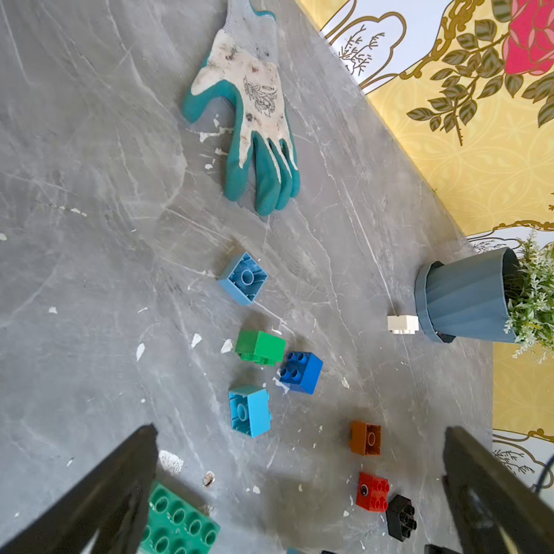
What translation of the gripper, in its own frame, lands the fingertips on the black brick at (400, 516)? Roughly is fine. right by 5 in; down by 13 in; forward by 6 in
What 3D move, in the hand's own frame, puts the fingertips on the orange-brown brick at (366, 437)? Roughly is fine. right by 3 in; down by 9 in; forward by 7 in
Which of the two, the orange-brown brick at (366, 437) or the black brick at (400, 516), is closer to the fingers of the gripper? the orange-brown brick
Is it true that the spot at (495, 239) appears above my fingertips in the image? yes
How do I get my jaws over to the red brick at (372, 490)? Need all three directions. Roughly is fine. right by 3 in; down by 11 in; forward by 6 in
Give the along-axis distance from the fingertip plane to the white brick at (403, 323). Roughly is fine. approx. 11 in
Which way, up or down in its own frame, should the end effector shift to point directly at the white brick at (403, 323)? down
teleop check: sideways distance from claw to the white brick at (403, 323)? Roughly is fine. right by 6 in
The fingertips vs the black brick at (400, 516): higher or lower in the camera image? higher
